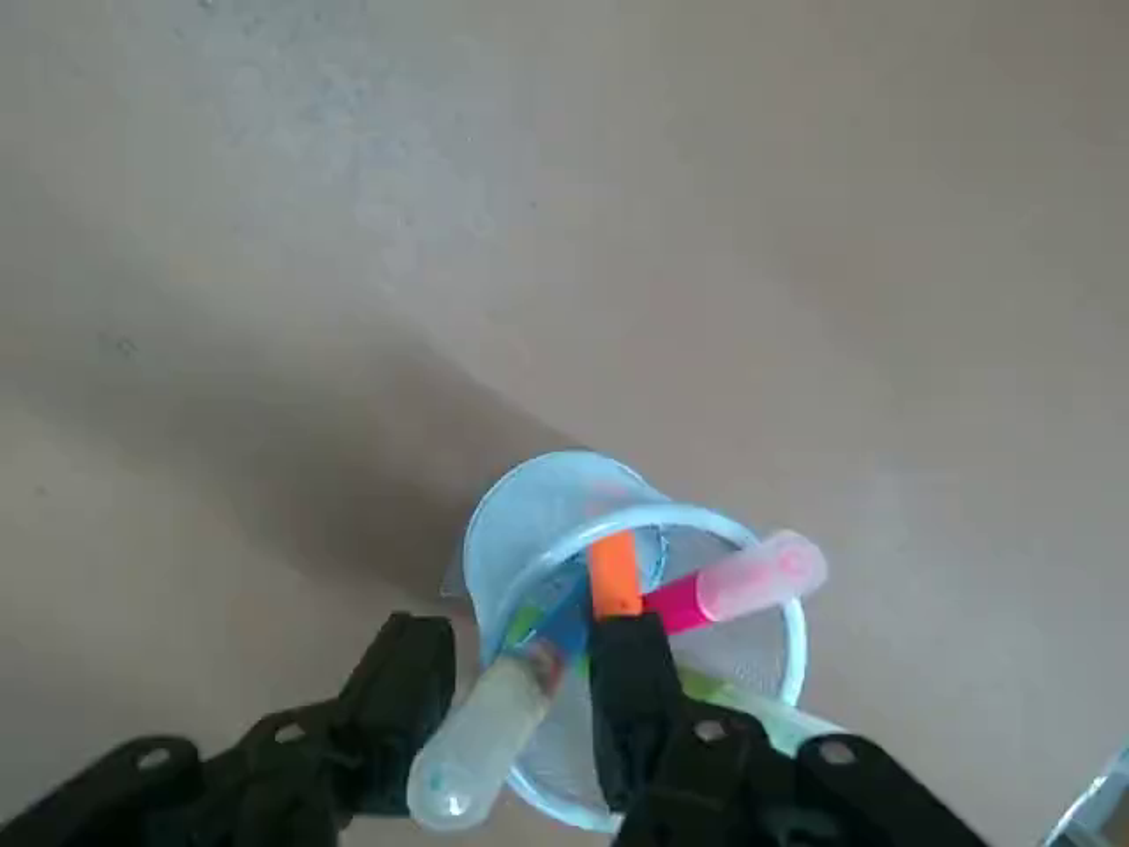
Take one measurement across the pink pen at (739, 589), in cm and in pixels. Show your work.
Actual span ≈ 1.3 cm
Edge pixels: (725, 558), (750, 612)
Apparent span = √((750 − 725)² + (612 − 558)²) = 60 px
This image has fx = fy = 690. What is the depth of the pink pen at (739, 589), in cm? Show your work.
Depth = focal length × actual span / apparent span = 690 × 1.3 / 60 = 14.9 cm
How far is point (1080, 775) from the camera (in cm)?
35.0
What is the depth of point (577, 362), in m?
0.254
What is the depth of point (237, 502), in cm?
23.5
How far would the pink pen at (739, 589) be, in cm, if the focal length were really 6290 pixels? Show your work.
Depth = focal length × actual span / apparent span = 6290 × 1.3 / 60 = 136.3 cm
